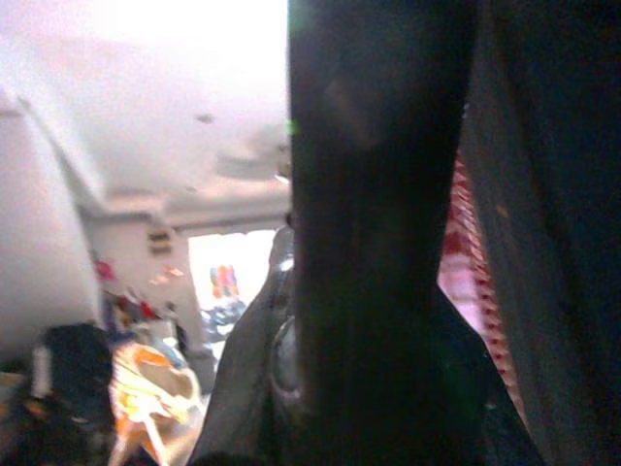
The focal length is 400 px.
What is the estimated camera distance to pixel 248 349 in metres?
0.063
